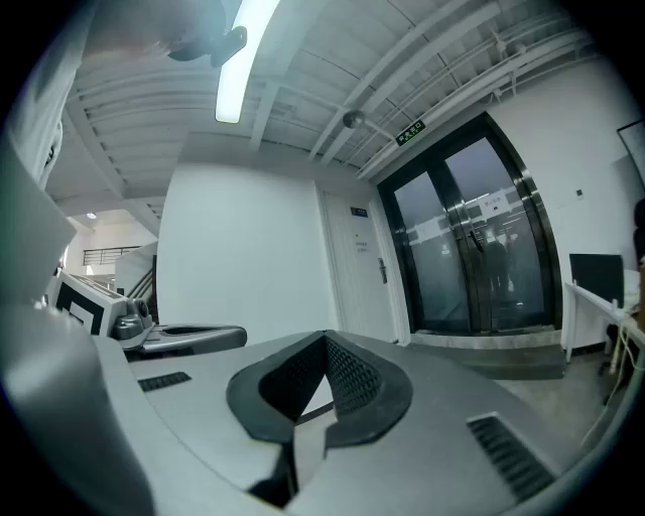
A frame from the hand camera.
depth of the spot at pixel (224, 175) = 112.6 centimetres
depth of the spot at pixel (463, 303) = 140.1 centimetres
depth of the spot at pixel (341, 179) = 188.3 centimetres
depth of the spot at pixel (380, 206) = 218.7 centimetres
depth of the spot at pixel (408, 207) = 200.0 centimetres
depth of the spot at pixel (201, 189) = 100.2 centimetres
